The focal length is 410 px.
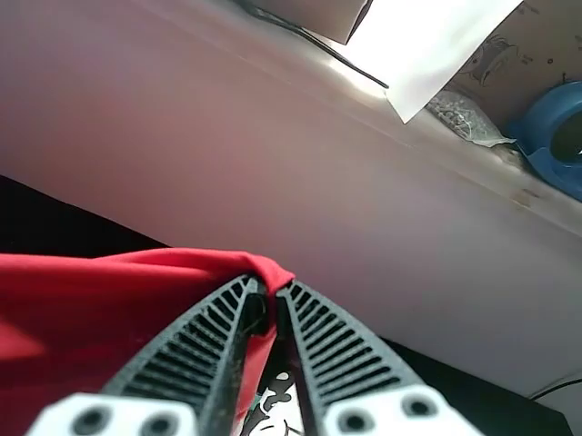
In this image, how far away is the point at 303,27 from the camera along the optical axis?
0.358 meters

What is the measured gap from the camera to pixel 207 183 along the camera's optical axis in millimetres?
443

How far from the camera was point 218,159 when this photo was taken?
420 mm

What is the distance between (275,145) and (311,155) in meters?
0.036

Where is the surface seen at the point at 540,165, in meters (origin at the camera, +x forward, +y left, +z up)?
(0.376, -0.230, 0.043)

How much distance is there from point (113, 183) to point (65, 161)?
53mm

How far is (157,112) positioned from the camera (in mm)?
398

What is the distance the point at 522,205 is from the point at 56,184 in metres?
0.489

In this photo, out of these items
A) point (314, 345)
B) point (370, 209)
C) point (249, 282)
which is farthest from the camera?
point (370, 209)

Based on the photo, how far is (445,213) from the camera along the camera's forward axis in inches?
16.51

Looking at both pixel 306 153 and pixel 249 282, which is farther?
pixel 306 153

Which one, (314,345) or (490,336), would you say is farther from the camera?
(490,336)

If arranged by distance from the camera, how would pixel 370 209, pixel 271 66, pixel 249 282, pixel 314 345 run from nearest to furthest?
pixel 314 345, pixel 249 282, pixel 271 66, pixel 370 209

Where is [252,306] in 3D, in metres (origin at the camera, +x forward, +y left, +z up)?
(0.123, 0.010, -0.028)

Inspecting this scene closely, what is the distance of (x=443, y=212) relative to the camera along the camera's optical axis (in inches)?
16.49

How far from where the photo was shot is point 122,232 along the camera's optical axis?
47.8 centimetres

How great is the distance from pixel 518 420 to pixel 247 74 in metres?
0.512

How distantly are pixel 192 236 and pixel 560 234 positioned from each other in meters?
0.391

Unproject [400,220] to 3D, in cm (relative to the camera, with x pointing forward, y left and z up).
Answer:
(43.4, -12.0, -0.8)

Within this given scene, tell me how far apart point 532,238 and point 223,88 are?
33.9 centimetres

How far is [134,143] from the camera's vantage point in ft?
1.392

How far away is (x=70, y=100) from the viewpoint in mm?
406

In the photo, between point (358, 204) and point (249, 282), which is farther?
point (358, 204)
